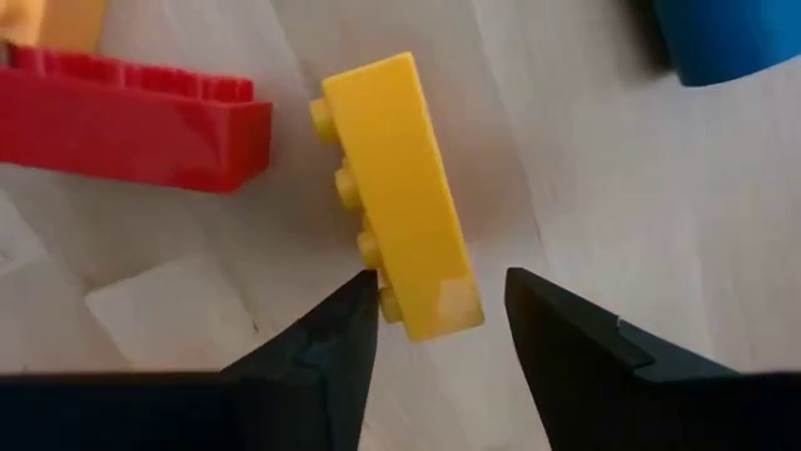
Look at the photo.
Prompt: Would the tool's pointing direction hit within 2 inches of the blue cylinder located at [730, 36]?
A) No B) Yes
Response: A)

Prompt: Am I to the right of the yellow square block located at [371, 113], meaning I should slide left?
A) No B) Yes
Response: B)

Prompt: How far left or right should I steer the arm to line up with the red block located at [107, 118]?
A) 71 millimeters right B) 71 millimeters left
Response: B)

